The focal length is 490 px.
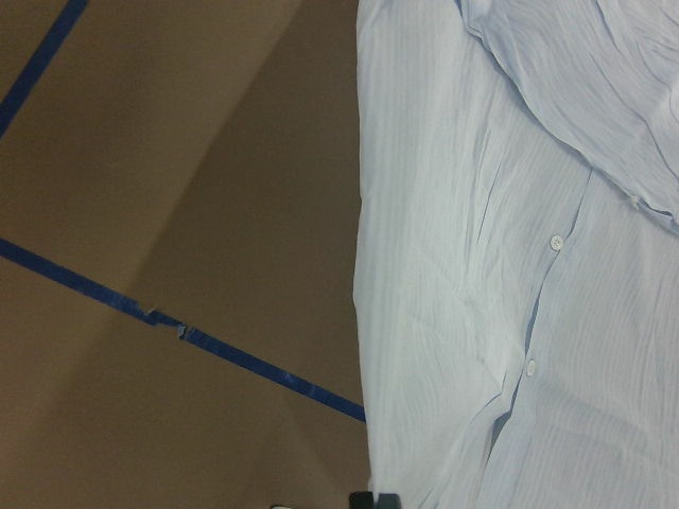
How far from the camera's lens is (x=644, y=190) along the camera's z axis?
39.7 cm

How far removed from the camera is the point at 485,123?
342mm

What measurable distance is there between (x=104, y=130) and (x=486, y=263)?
26.6 cm

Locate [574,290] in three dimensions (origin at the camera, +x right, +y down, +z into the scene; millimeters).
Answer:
(180, 25, 378)

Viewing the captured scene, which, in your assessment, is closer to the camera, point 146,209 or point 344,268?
point 146,209

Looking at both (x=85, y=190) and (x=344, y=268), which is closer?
(x=85, y=190)

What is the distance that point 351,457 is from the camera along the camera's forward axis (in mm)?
366

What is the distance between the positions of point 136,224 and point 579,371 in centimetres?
33.9

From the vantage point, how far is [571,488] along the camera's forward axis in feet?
1.226

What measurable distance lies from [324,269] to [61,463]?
210 mm

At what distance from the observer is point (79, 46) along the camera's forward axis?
0.309 m

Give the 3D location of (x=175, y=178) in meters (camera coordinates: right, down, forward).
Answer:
(-0.109, -0.052, 0.328)

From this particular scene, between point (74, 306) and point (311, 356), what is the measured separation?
0.160 m

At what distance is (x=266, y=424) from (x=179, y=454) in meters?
0.060

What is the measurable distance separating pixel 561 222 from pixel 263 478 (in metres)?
0.287

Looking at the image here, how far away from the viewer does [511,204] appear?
13.82 inches

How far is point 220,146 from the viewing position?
337mm

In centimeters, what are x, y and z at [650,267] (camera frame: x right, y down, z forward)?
(25.5, 0.9, 40.4)

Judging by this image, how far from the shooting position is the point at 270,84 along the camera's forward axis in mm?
346

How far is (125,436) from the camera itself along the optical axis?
0.319m

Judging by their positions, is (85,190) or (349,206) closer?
(85,190)
